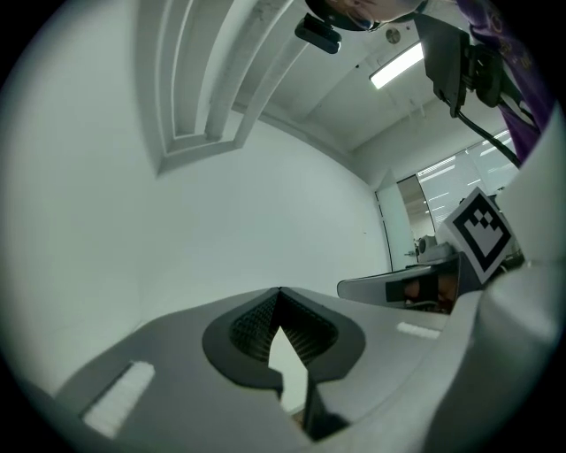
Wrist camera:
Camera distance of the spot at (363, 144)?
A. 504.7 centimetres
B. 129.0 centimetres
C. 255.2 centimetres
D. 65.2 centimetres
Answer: C. 255.2 centimetres
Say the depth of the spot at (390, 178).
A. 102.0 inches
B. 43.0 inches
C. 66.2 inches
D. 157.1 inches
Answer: C. 66.2 inches
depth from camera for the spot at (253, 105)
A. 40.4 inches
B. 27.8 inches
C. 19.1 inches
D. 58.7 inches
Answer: B. 27.8 inches
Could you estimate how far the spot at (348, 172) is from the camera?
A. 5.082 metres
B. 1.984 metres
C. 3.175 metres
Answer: B. 1.984 metres
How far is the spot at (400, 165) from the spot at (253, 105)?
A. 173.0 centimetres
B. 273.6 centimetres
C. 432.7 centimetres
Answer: B. 273.6 centimetres
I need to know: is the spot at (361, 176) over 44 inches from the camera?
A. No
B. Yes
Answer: B. Yes
